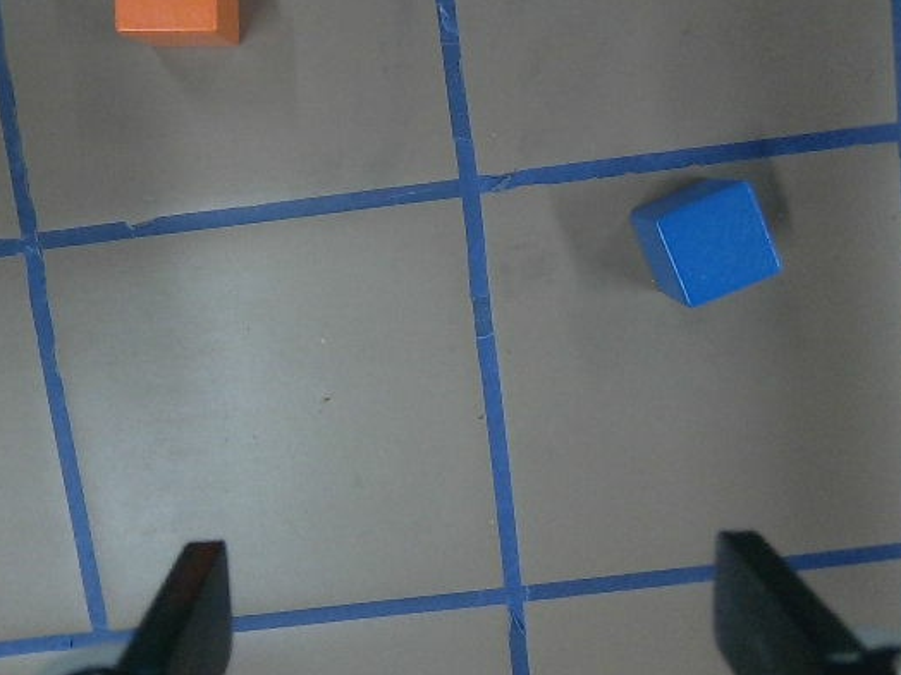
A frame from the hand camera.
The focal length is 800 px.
Vertical misalignment, gripper frame, to the blue block: how much and which way? I need it in metres. 0.043 m up
Tell me the sideways distance I'd have to cover to line up with the blue block. I need it in metres. 0.133 m right
How far from the camera would you say the blue block is? I need it in metres. 0.388 m
